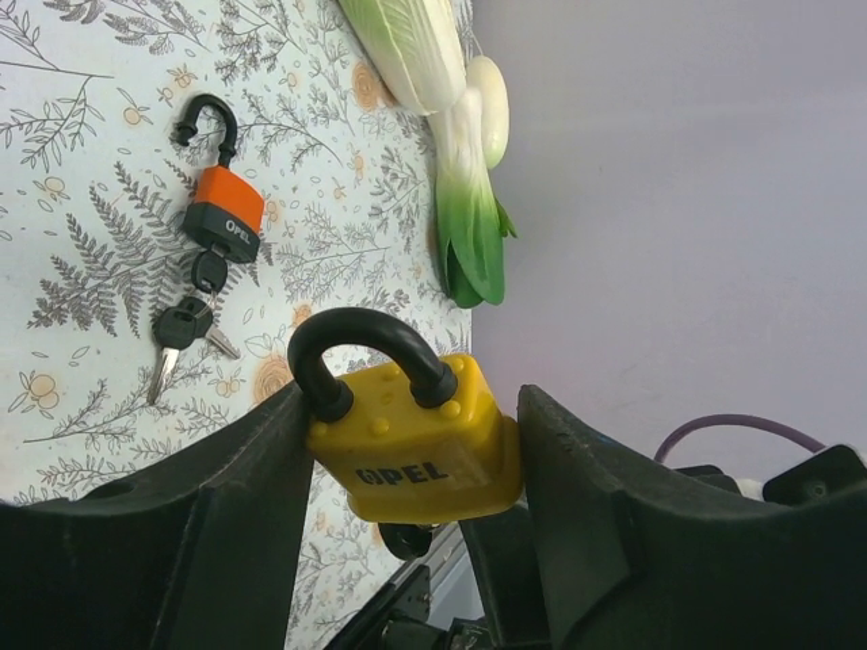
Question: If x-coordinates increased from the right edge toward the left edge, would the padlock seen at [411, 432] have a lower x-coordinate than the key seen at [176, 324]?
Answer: Yes

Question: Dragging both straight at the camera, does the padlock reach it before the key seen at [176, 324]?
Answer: Yes

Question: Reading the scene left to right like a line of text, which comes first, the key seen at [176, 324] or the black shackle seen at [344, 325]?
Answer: The key

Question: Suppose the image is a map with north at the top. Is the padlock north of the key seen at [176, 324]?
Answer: No

